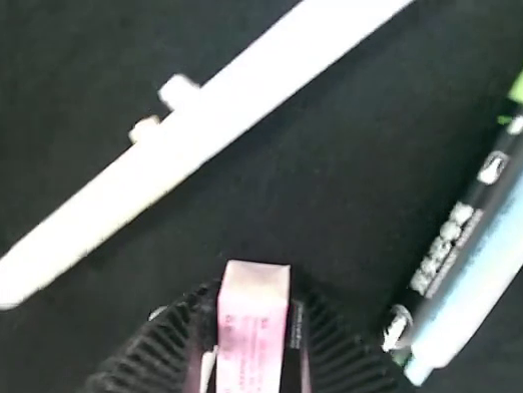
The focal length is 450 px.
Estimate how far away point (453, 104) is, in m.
0.099
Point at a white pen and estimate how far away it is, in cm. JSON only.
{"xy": [200, 141], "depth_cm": 9.8}
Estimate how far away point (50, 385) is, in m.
0.147
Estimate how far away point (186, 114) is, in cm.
9.6
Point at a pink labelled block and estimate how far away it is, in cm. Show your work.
Pixel: (250, 370)
Edge pixels: (217, 360), (280, 368)
Apparent size = sqrt((280 - 217)**2 + (368 - 360)**2) = 64 px
Physical size ~ 1.7 cm
Distance from the camera = focal length * physical size / apparent size = 450 * 1.7 / 64 = 12.0 cm
